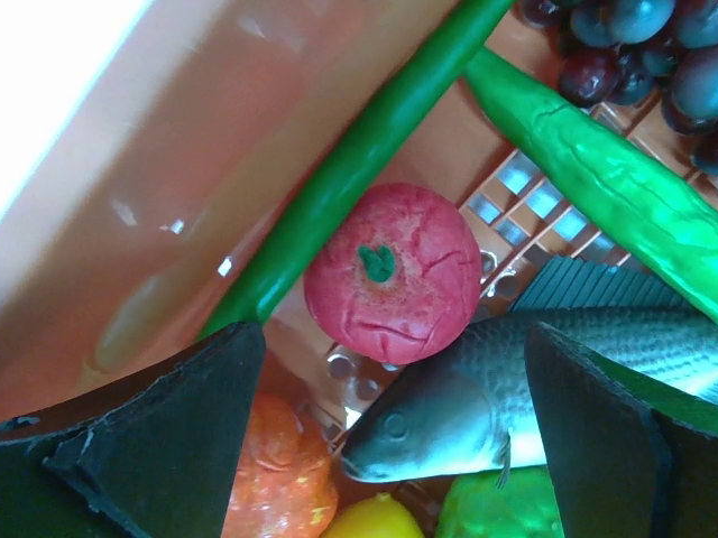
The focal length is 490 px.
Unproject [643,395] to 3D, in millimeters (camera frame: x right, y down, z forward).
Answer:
(51, 23, 82)

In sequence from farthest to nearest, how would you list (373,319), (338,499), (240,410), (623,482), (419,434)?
(338,499) > (419,434) > (373,319) > (240,410) > (623,482)

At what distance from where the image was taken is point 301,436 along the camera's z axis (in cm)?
21.7

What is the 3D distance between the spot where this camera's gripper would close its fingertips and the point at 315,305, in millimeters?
46

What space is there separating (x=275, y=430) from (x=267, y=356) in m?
0.045

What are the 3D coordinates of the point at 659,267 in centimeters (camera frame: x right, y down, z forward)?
(12.2, -0.1, 18.8)

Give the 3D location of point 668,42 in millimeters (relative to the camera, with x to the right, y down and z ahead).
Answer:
(111, -81, 165)

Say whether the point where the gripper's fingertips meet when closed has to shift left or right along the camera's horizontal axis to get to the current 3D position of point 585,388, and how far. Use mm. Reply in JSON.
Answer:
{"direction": "right", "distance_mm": 38}

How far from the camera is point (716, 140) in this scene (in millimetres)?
188

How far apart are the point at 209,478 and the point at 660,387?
0.319 ft

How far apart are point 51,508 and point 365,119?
5.67 inches

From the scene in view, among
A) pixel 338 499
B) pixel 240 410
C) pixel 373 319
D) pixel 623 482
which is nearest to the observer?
pixel 623 482

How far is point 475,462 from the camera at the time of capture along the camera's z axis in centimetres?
20.1

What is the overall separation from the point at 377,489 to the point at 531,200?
16.6 cm

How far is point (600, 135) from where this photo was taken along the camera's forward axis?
18.1 centimetres

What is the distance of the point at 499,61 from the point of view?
0.622ft

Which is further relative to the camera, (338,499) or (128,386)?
(338,499)

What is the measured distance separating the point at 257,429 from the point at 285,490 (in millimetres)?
28

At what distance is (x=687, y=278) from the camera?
0.183 metres

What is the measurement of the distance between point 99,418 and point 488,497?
0.180m

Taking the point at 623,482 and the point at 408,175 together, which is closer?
the point at 623,482

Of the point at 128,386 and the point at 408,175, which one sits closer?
the point at 128,386

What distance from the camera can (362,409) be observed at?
248 mm

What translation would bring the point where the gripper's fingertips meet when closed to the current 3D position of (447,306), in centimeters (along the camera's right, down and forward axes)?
(2.3, -0.8, 2.5)

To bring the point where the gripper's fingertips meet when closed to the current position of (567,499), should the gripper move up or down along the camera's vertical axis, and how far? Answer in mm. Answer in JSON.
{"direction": "down", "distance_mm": 31}

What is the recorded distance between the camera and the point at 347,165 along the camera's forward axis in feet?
0.567

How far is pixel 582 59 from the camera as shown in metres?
0.183
